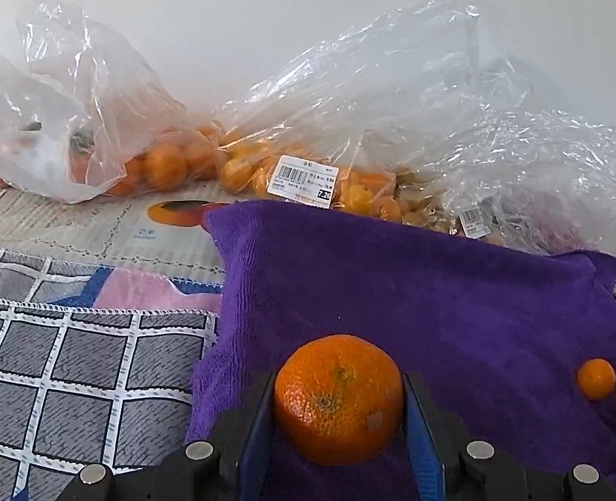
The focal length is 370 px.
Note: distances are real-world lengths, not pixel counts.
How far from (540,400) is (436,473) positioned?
17.4 centimetres

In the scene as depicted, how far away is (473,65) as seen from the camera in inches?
10.97

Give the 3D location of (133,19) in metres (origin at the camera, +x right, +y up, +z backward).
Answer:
(-0.189, 0.249, -0.300)

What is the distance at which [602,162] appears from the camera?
23.1 centimetres

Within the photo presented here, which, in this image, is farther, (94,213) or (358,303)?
(94,213)

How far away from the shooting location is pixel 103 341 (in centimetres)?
16.5

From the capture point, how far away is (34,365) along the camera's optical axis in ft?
0.460

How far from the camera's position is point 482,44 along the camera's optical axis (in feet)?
1.080

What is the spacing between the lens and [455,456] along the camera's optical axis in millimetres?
65

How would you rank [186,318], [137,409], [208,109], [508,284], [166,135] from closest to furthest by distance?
[137,409] → [186,318] → [508,284] → [166,135] → [208,109]

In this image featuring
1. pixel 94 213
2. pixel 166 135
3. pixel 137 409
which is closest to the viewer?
pixel 137 409

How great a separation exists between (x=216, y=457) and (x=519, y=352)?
0.224 metres

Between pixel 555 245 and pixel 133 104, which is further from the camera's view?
pixel 555 245

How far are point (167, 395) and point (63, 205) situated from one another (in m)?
0.203

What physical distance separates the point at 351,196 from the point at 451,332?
137 millimetres

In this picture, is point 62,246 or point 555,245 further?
point 555,245

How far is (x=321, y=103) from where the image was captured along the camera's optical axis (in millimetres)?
302

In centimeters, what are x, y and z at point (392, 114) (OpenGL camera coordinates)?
(7.6, 12.7, -31.6)

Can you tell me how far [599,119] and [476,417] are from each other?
1.539 ft

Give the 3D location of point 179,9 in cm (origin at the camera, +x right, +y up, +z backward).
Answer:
(-13.7, 25.1, -30.1)

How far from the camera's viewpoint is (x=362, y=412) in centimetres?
9.0

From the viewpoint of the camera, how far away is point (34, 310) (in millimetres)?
165

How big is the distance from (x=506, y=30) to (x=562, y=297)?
0.302 meters
